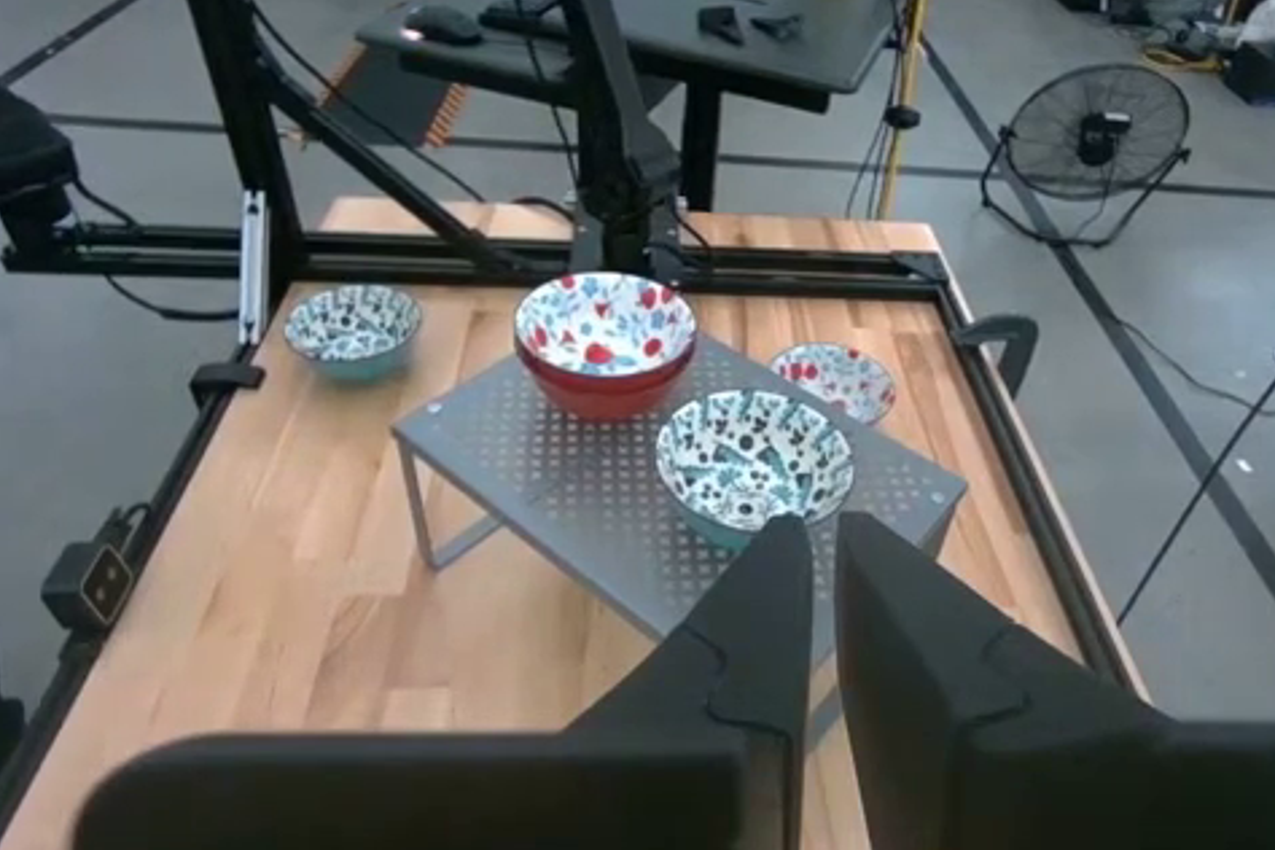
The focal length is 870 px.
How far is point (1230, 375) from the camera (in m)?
2.426
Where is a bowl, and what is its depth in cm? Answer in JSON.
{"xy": [754, 453], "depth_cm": 56.7}
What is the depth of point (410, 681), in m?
0.607
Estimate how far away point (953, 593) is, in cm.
8.1
